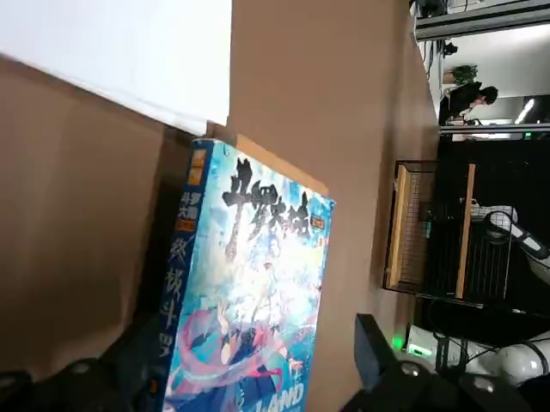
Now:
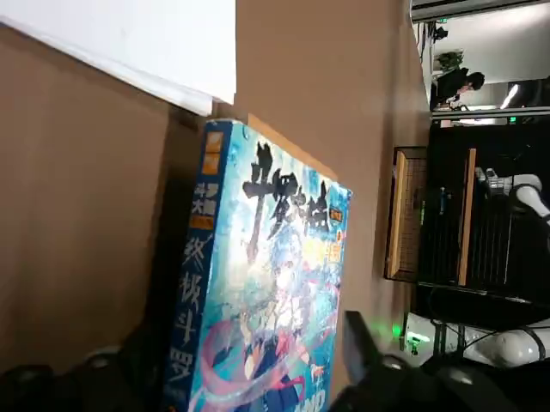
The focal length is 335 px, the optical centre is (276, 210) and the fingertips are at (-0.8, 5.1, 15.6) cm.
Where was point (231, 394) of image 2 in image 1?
[208, 375]
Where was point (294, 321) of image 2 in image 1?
[272, 317]
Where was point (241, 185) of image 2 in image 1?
[221, 195]
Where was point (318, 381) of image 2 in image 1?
[296, 375]
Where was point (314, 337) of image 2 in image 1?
[292, 334]
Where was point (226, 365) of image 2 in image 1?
[203, 349]
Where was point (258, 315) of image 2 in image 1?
[235, 308]
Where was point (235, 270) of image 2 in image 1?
[214, 267]
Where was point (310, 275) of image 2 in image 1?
[289, 276]
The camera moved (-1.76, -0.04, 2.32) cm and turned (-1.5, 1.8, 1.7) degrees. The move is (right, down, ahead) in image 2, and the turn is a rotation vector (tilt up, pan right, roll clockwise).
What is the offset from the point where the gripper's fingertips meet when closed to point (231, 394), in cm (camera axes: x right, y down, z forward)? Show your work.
Same point in image 1: (208, 375)
Lens distortion: small
Without the rotation = (208, 375) rotated by (1.5, -1.8, -1.7) degrees = (203, 367)
Parallax in x = 203 - 231 = -28 px
Pixels from centre = 203 - 276 = -73 px
Depth = (focal length * move right - pixels from centre * move ahead) / parallax = (335 * (-1.76) - (-73) * 2.32) / (-28) = (-589.6 - (-169.36)) / (-28) = -420.24 / (-28) = 15.0 cm
Right of the camera = (x - centre x) * depth / focal length = (231 - 276) * 15.0 / 335 = -2.0 cm
Down from the camera = (y - centre y) * depth / focal length = (394 - 210) * 15.0 / 335 = 8.2 cm
Offset = (right, down, depth) - fingertips = (-2.0, 8.2, 15.0) - (-0.8, 5.1, 15.6) = (-1.2, 3.1, -0.6) cm
Would the fingertips close on that exact spot? no
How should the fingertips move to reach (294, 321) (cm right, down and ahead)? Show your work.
Same point in image 1: (272, 317)
Lens distortion: small
Without the rotation = (272, 317) rotated by (1.5, -1.8, -1.7) degrees = (265, 308)
Parallax in x = 265 - 294 = -29 px
Pixels from centre = 265 - 276 = -11 px
Depth = (focal length * move right - pixels from centre * move ahead) / parallax = (335 * (-1.76) - (-11) * 2.32) / (-29) = (-589.6 - (-25.52)) / (-29) = -564.08 / (-29) = 19.5 cm
Right of the camera = (x - centre x) * depth / focal length = (294 - 276) * 19.5 / 335 = 1.0 cm
Down from the camera = (y - centre y) * depth / focal length = (321 - 210) * 19.5 / 335 = 6.5 cm
Offset = (right, down, depth) - fingertips = (1.0, 6.5, 19.5) - (-0.8, 5.1, 15.6) = (1.8, 1.4, 3.9) cm
Would the fingertips close on that exact spot? no
